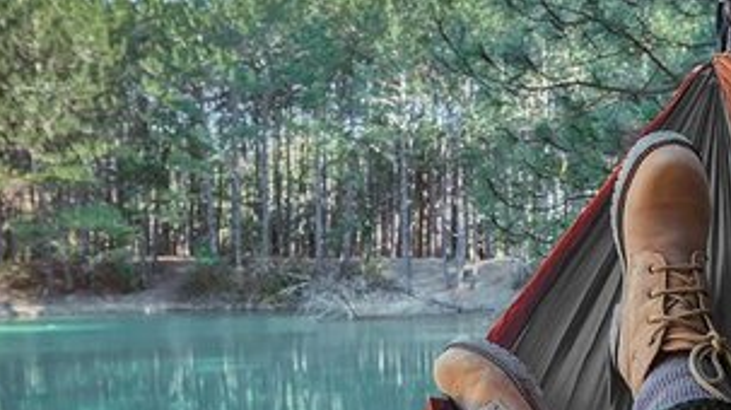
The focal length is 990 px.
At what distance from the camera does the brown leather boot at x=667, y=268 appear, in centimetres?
95.1

